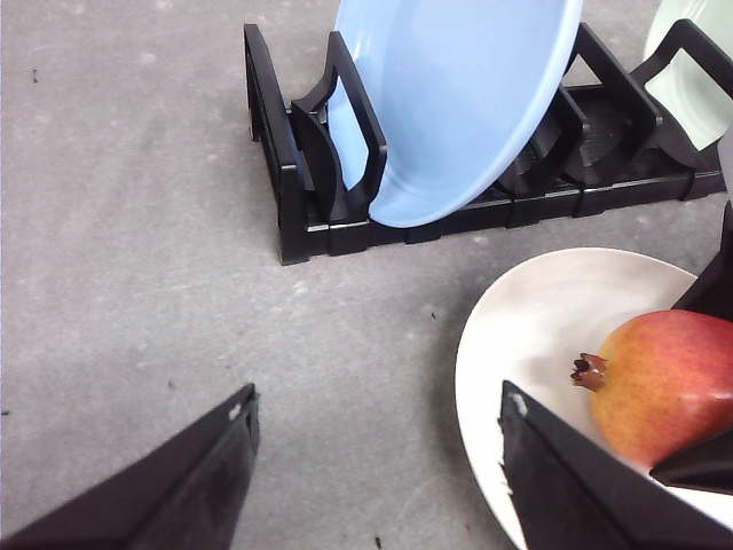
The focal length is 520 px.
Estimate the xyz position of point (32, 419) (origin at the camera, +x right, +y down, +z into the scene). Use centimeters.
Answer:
(-16.3, 6.8, 24.5)

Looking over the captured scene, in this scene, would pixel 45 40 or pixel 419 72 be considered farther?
pixel 45 40

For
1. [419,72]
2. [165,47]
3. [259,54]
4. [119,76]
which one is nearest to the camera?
[259,54]

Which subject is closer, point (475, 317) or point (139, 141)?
point (475, 317)

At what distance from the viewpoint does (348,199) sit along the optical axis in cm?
30.7

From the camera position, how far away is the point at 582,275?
0.320m

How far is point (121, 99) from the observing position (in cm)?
37.1

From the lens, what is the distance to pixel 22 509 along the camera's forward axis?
0.733ft

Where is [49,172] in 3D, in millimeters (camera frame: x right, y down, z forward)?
(-207, -64, 326)

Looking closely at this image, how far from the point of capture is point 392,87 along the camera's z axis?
341 mm

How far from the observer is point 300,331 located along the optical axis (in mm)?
290

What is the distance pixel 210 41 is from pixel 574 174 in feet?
0.991

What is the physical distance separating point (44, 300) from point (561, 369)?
0.941 ft

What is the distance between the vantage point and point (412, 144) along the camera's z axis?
0.318 m

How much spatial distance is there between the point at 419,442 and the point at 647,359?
11.4cm

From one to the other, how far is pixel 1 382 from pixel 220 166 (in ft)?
0.575

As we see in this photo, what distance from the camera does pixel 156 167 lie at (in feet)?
1.118

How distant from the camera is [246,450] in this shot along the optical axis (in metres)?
0.111

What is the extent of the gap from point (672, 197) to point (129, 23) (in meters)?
0.445

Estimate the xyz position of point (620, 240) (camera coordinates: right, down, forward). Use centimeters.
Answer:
(16.7, -2.4, 36.5)

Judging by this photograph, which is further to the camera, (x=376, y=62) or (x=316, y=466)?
(x=376, y=62)

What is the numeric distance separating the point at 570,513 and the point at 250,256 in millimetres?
256

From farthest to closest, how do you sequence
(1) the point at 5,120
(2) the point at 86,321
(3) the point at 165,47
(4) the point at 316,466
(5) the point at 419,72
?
(3) the point at 165,47
(1) the point at 5,120
(5) the point at 419,72
(2) the point at 86,321
(4) the point at 316,466
